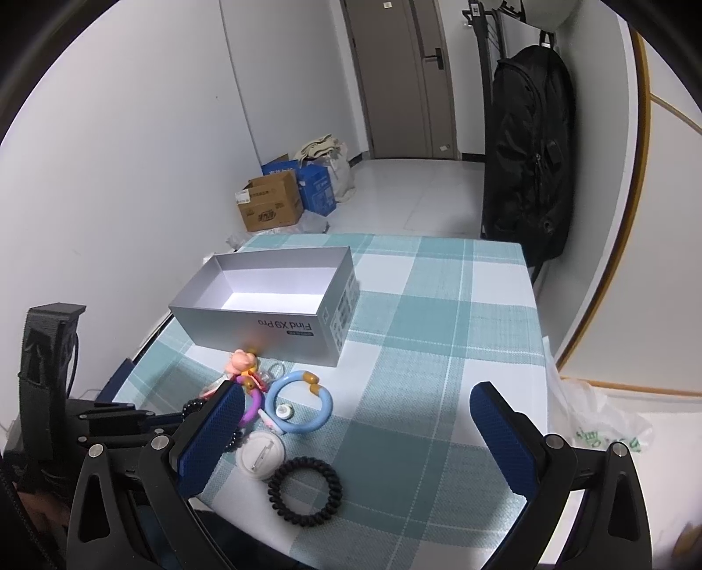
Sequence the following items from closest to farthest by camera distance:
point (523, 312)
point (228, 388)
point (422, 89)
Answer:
point (228, 388), point (523, 312), point (422, 89)

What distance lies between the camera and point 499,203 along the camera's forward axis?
437mm

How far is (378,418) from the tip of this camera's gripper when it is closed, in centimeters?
7.7

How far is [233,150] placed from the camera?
1065 millimetres

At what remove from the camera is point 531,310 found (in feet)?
0.763

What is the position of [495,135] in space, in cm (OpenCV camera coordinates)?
(24.7, -30.4, 37.3)

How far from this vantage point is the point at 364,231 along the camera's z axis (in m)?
1.289

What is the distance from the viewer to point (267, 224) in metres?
1.172

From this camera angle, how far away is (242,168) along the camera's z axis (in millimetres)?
1154

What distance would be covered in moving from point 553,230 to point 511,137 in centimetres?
17.3

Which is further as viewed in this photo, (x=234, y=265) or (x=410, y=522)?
(x=234, y=265)

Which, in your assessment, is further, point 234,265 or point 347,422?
point 234,265

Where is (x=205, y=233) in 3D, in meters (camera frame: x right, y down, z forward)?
(-0.688, -0.322, 1.053)

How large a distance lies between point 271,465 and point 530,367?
219mm

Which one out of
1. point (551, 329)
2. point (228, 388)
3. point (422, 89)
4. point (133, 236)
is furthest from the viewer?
point (422, 89)

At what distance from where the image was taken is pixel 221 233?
3.734 feet

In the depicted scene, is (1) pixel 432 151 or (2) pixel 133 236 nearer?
(2) pixel 133 236

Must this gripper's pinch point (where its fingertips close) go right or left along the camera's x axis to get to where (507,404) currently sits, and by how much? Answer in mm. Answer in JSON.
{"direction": "right", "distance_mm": 51}

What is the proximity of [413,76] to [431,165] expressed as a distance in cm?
86.2

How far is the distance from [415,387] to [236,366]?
0.516 feet

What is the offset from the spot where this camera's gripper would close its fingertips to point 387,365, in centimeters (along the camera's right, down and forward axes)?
(2.3, 1.5, 9.4)

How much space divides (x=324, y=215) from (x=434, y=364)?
4.536 feet

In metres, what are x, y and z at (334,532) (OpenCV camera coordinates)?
(-0.015, 0.146, 0.126)

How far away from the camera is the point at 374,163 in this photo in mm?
2265

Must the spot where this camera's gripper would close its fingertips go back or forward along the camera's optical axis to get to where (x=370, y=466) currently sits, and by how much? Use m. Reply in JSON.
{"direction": "forward", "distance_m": 0.031}

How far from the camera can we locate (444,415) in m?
0.179

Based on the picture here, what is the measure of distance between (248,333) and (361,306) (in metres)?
0.119
